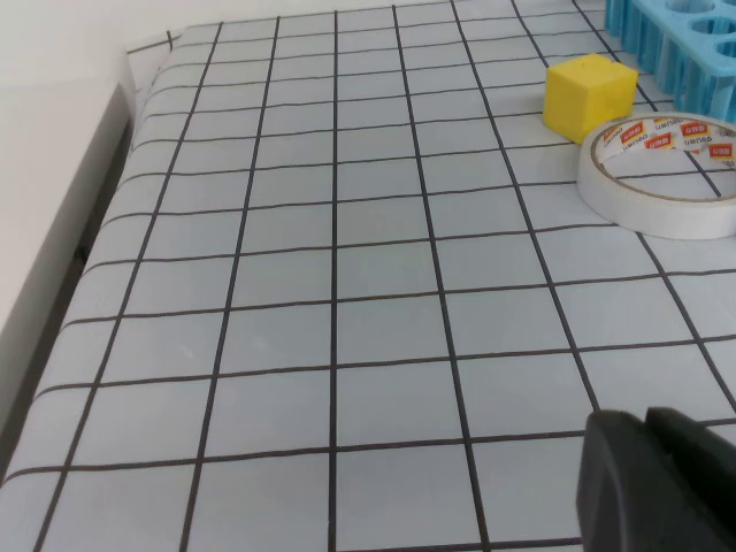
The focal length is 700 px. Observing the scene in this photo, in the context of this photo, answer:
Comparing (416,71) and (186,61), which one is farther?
(186,61)

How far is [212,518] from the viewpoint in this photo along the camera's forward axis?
0.24 m

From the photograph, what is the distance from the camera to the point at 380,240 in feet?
1.17

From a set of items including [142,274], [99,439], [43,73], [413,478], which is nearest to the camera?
[413,478]

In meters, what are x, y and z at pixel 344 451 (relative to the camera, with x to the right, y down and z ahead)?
(-0.010, 0.062, 0.257)

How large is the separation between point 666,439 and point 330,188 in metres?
0.32

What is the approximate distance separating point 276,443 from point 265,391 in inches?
1.06

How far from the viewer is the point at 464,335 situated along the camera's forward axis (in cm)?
30.0

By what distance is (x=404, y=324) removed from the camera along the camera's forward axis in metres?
0.31

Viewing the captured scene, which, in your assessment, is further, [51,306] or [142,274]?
[51,306]

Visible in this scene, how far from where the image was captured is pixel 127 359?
0.30 metres

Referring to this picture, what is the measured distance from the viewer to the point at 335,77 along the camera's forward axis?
52.1cm

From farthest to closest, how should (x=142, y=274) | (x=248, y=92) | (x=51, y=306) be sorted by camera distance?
(x=248, y=92)
(x=51, y=306)
(x=142, y=274)

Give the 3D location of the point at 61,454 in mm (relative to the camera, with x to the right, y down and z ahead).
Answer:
(-116, 64, 265)

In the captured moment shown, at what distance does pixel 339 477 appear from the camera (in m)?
0.25

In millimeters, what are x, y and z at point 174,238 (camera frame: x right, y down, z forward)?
(-104, -24, 371)

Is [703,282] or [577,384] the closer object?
[577,384]

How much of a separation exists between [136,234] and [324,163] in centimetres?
11.7

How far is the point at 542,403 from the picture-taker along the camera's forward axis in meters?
0.27

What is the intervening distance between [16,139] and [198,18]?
0.623ft

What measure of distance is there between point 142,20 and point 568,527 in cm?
57.8

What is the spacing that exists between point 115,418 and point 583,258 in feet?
0.72

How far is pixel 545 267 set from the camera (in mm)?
331
